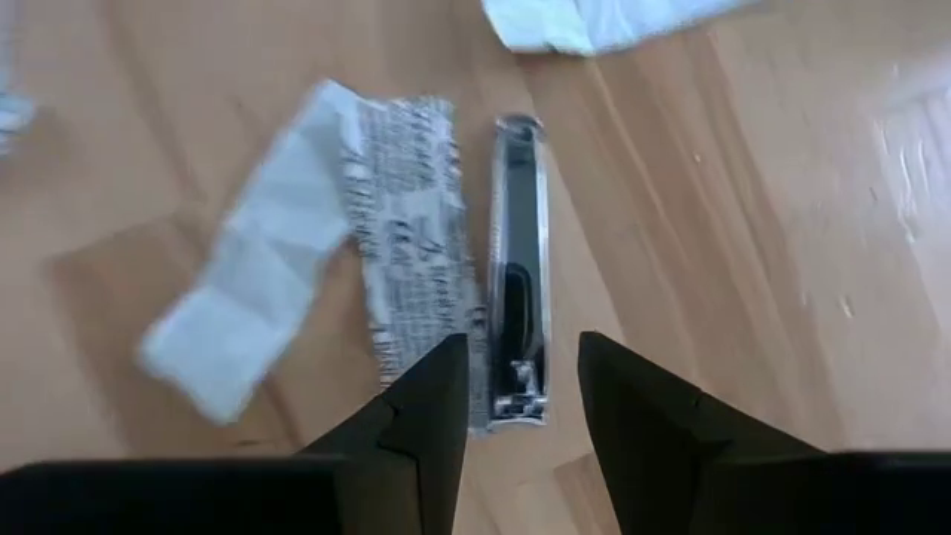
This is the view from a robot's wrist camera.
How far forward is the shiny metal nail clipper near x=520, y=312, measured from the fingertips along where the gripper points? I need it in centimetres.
1.4 centimetres
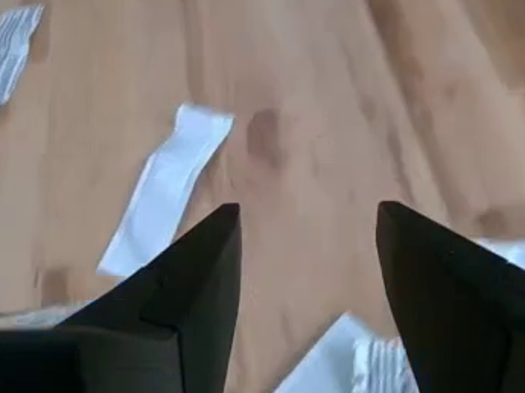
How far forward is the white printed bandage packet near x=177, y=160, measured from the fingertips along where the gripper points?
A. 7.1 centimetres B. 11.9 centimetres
B
